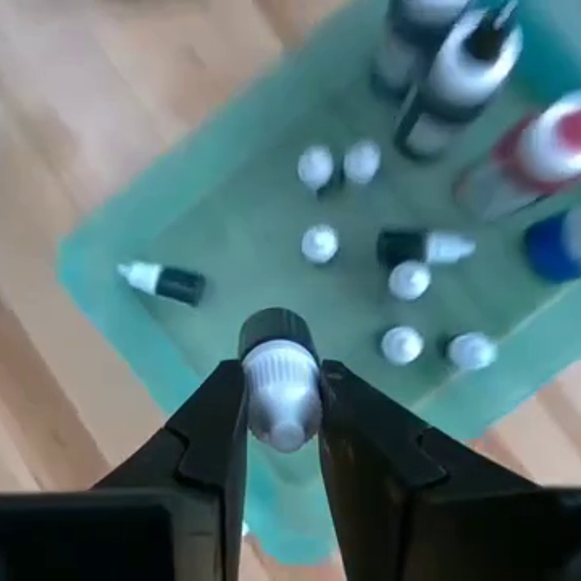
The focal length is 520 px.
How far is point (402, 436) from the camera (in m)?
0.070
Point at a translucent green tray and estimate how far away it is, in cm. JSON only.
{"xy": [213, 215], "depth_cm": 30.7}
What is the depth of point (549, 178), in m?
0.203
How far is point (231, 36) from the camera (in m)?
0.311
